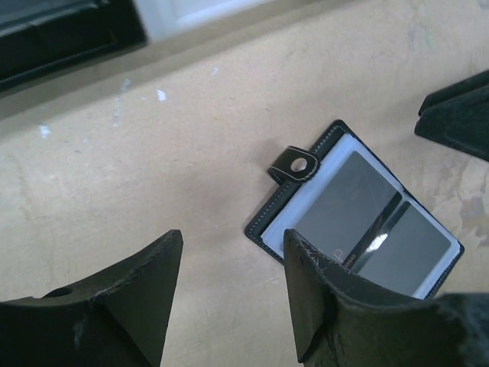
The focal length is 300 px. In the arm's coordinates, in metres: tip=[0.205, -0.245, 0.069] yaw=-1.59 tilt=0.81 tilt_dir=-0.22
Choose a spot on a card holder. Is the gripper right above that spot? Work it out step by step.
Card holder: at (296, 167)
Spot straight below the gripper: (219, 219)
Error right in the image ≈ 0.042 m
Error up in the image ≈ 0.035 m
Image right, in the arm's axes = (cos(yaw), sin(yaw)) = (cos(-1.59), sin(-1.59)) = (-0.019, -1.000)
Image up, in the arm's axes = (-sin(yaw), cos(yaw)) = (1.000, -0.019)
Move = error right · image right + error up · image up = 0.042 · (-0.019, -1.000) + 0.035 · (1.000, -0.019) = (0.034, -0.043) m
Target = tip + move = (0.205, -0.245) + (0.034, -0.043) = (0.239, -0.288) m
Length of the move = √(0.034² + (-0.043)²) = 0.055 m
Lined up (within 0.02 m)? 0.055 ≥ 0.02, so no
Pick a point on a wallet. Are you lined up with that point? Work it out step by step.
Wallet: at (341, 200)
Spot straight below the gripper: (219, 219)
Error right in the image ≈ 0.085 m
Error up in the image ≈ 0.013 m
Image right, in the arm's axes = (cos(yaw), sin(yaw)) = (cos(-1.59), sin(-1.59)) = (-0.019, -1.000)
Image up, in the arm's axes = (-sin(yaw), cos(yaw)) = (1.000, -0.019)
Move = error right · image right + error up · image up = 0.085 · (-0.019, -1.000) + 0.013 · (1.000, -0.019) = (0.011, -0.085) m
Target = tip + move = (0.205, -0.245) + (0.011, -0.085) = (0.216, -0.330) m
Length of the move = √(0.011² + (-0.085)²) = 0.086 m
Lined up (within 0.02 m)? 0.086 ≥ 0.02, so no
